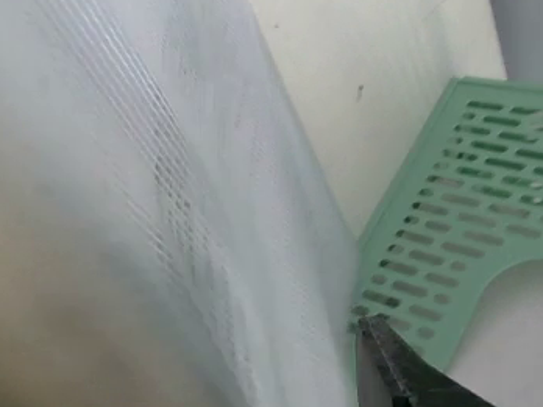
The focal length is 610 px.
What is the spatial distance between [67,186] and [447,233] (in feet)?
0.873

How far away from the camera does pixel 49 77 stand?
0.190 m

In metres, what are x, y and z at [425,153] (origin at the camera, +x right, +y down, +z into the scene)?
(0.109, -0.035, 0.434)

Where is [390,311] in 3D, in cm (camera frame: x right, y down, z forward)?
(7.2, 6.5, 36.4)

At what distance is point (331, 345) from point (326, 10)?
18.0cm

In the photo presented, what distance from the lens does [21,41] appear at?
18.4 cm

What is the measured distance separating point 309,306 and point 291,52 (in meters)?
0.130

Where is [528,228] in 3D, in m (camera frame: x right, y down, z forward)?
(0.156, 0.015, 0.365)

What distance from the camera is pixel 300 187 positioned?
1.094ft

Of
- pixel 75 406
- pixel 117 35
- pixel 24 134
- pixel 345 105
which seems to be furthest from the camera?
pixel 345 105

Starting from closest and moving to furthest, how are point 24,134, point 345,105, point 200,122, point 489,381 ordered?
point 24,134
point 200,122
point 489,381
point 345,105

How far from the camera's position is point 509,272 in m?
0.363

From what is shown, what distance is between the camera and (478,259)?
364 mm

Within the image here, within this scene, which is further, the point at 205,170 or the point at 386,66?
the point at 386,66

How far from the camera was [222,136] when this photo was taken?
0.274 meters

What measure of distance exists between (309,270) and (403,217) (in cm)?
10.0

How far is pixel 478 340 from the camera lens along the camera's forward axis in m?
0.337

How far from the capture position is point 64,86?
194mm

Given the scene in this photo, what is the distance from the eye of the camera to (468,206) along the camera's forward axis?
0.392m

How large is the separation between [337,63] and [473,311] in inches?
6.30

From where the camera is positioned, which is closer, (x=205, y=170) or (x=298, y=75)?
(x=205, y=170)

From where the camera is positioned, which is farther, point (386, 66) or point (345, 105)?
point (386, 66)

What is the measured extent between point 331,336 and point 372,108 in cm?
14.3
